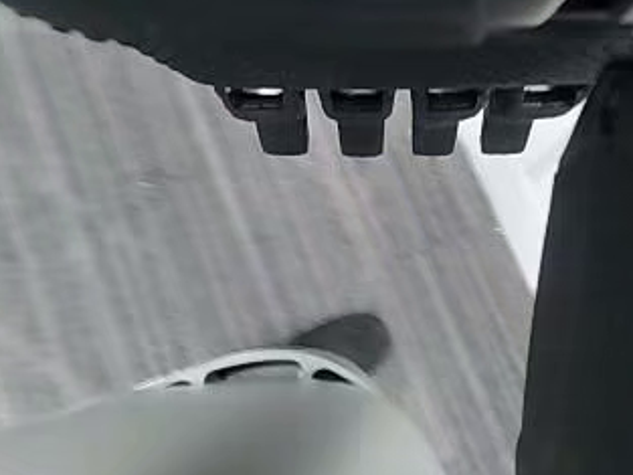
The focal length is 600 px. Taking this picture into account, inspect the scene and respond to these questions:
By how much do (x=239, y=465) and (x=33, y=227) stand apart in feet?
1.638

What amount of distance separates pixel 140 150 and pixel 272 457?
19.49 inches

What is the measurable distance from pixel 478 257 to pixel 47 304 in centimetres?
42.4

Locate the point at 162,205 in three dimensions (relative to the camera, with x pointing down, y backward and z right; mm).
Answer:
(-32, -621, -150)

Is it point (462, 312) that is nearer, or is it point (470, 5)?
point (470, 5)

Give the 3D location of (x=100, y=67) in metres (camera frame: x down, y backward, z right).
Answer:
(-0.175, -0.656, -0.220)

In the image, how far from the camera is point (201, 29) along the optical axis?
2.57 inches

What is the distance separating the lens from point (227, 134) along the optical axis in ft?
2.119

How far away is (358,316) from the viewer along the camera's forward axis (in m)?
0.606

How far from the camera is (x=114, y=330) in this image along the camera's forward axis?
586 millimetres

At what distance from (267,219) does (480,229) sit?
22.8cm

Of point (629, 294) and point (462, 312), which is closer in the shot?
point (629, 294)

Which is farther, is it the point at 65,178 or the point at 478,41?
the point at 65,178

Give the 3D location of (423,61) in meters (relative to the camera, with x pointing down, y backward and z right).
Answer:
(-0.020, -0.067, 0.012)

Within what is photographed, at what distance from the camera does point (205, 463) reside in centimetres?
18.7

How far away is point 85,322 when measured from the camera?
0.587 meters

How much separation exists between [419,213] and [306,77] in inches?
22.58

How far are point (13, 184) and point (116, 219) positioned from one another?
10.0cm

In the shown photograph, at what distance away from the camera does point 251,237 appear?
0.619 metres

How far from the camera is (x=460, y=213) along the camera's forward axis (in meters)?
0.644

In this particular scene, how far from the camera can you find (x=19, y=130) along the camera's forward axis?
2.074 feet
